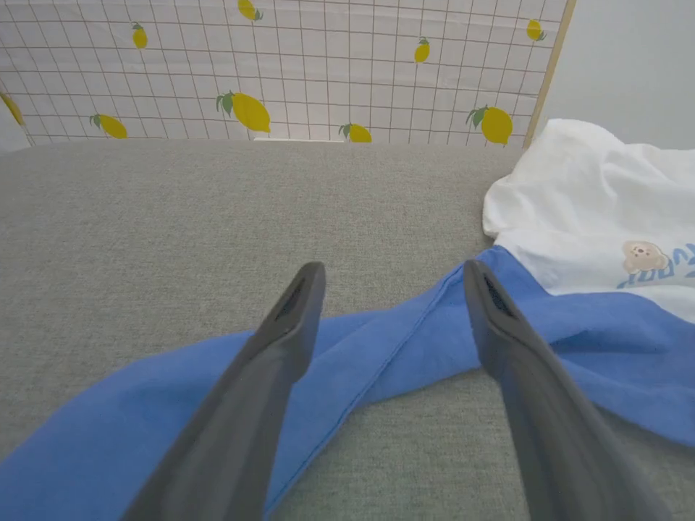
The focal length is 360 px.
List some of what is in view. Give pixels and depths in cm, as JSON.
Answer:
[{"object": "lemon-print panel", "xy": [281, 66], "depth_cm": 75.8}]

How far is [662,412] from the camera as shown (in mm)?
133

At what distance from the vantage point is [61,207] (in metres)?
0.270

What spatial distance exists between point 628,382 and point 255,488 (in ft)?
0.542

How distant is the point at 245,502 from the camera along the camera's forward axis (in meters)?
0.062

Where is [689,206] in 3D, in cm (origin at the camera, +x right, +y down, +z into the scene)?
(23.0, -3.6, 21.3)

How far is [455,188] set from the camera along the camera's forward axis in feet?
0.930

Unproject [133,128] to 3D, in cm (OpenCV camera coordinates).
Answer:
(-50.8, -31.5, 87.0)

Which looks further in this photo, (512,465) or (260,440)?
(512,465)

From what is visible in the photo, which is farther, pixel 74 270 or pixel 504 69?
pixel 504 69

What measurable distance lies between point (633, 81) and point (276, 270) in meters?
1.168

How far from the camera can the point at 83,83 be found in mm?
801

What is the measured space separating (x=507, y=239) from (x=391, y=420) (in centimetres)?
11.2

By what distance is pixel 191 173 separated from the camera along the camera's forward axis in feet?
1.008

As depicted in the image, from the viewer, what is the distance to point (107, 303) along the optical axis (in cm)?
19.7

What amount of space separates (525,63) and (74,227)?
84.0 cm

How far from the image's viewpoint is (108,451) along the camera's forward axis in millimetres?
117

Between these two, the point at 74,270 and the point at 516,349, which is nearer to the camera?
the point at 516,349
